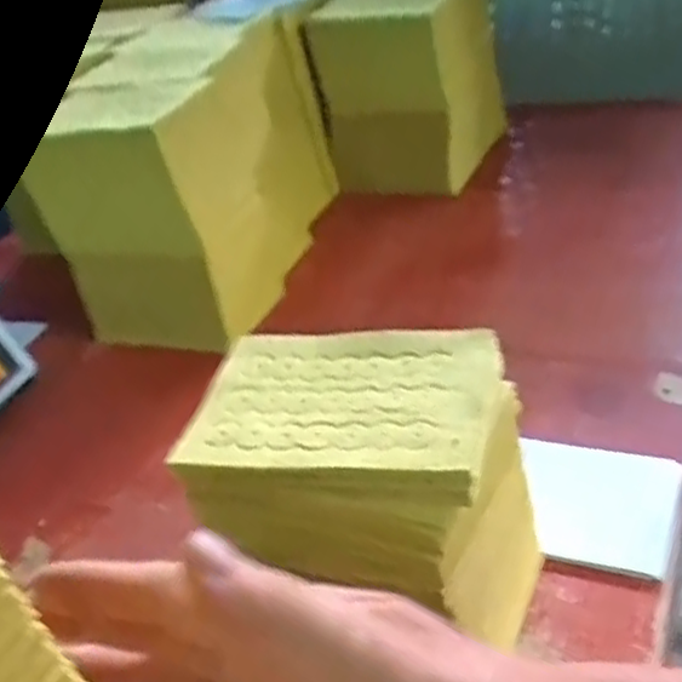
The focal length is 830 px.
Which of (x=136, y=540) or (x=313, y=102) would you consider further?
(x=313, y=102)

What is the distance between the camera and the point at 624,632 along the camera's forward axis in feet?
1.575

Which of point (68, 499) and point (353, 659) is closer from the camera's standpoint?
point (353, 659)

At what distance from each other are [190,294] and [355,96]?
1.176 ft

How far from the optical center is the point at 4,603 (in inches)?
7.39

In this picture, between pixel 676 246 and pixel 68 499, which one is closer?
pixel 68 499

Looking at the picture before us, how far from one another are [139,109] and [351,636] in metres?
0.614

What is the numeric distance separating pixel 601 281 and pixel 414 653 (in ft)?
2.115

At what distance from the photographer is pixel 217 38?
870 mm

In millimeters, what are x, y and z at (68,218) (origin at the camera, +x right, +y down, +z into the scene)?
(-245, -109, 775)

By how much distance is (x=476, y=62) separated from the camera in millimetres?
1020

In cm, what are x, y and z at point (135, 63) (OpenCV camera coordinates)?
(-20.6, -27.8, 86.9)

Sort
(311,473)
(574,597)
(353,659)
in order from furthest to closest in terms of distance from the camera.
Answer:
(574,597) → (311,473) → (353,659)

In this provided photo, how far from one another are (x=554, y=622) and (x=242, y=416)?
23.2cm

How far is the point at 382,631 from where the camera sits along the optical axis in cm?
22.4

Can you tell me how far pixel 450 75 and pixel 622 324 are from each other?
386 millimetres

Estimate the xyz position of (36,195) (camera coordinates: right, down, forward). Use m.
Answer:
(-0.271, -0.129, 0.770)

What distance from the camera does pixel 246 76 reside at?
2.853ft

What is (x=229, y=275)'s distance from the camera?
76.9cm

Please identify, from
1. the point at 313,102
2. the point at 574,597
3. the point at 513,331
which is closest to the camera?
the point at 574,597

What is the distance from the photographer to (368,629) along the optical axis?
225 millimetres

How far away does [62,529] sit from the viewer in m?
0.642

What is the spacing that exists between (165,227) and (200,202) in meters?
0.037
